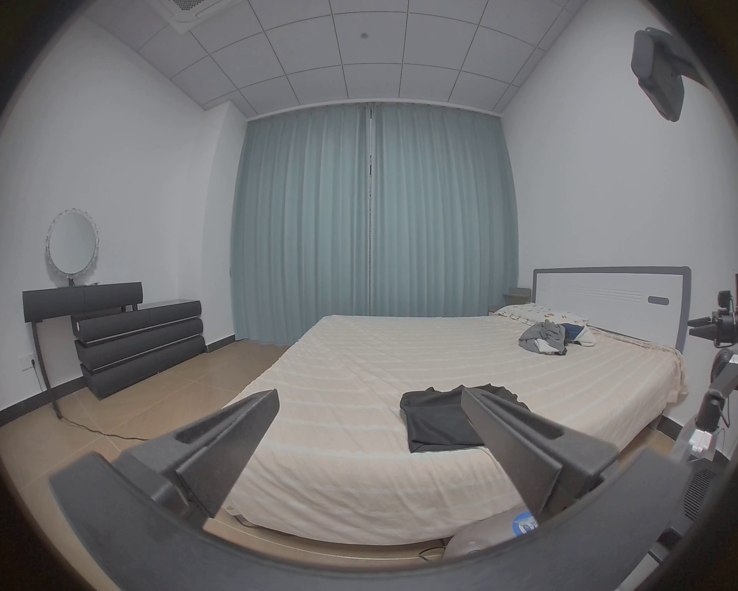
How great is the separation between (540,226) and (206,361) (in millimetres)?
3443

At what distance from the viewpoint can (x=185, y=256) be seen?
5.360 ft

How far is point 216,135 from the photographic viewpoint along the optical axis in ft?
4.983

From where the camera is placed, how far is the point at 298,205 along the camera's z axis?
6.556 ft

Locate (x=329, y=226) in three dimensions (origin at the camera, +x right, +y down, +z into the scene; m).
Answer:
(-0.398, -0.711, 1.989)

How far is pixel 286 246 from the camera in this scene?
2.039m

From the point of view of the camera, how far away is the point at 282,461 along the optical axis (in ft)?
0.951

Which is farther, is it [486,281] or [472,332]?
[486,281]

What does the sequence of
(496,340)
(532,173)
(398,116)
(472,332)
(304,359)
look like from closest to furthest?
(304,359) → (496,340) → (472,332) → (532,173) → (398,116)

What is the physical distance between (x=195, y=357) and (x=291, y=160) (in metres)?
2.340

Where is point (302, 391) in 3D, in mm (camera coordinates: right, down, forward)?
(-185, 272, 519)

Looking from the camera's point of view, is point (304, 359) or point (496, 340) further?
point (496, 340)

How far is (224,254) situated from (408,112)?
2.729 meters

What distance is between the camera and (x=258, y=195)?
201.4cm

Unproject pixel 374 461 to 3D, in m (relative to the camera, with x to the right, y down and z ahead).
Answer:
(0.012, 0.307, 0.306)

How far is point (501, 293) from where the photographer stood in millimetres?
1993

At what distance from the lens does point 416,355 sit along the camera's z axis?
831 millimetres

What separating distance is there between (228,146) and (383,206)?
2.012 m

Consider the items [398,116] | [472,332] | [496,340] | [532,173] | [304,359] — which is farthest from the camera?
[398,116]

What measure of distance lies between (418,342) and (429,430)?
679 mm

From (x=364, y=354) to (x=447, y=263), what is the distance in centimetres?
152.7

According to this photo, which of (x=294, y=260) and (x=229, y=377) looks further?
(x=294, y=260)

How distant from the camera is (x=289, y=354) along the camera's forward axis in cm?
77.2
